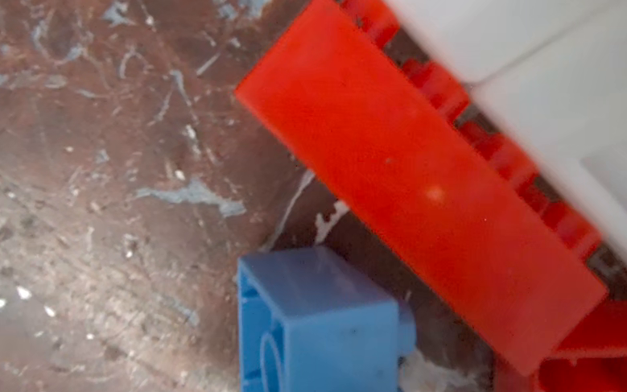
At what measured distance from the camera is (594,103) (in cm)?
7.0

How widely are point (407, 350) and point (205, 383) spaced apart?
53 mm

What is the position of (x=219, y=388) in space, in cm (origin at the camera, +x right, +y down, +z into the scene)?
(-2.0, 3.9, 12.5)

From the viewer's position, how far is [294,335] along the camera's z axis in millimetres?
84

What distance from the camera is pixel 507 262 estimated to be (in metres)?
0.085

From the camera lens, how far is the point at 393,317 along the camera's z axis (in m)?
0.089

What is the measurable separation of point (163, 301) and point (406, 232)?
0.198 ft

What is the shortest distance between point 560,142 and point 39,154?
97 millimetres

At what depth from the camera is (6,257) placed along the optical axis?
0.117 metres

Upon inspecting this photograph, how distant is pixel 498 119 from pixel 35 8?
88mm

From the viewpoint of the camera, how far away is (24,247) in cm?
11.6

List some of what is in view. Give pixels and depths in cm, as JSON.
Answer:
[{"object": "blue brick", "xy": [331, 373], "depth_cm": 8.7}]

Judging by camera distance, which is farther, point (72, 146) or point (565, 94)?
point (72, 146)

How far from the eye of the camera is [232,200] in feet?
0.376

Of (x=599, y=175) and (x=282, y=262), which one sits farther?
(x=282, y=262)

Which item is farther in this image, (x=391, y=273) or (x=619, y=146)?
(x=391, y=273)

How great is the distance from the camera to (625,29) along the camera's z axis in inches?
2.40

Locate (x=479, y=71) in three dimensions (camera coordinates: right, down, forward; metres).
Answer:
(0.024, -0.017, 0.077)
